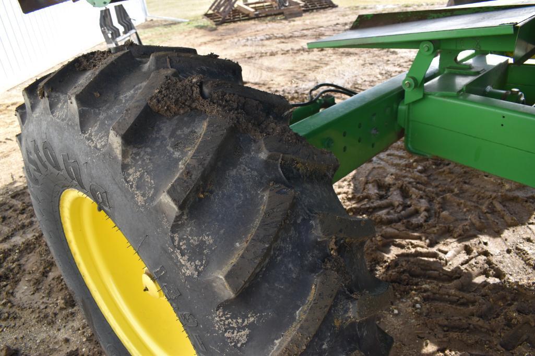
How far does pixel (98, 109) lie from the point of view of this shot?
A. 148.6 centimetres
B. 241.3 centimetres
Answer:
A. 148.6 centimetres
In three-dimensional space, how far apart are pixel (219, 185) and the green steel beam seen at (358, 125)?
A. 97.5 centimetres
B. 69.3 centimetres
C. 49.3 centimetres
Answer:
B. 69.3 centimetres
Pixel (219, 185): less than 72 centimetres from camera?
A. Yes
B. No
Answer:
B. No
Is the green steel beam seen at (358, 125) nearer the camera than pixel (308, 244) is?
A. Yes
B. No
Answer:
B. No
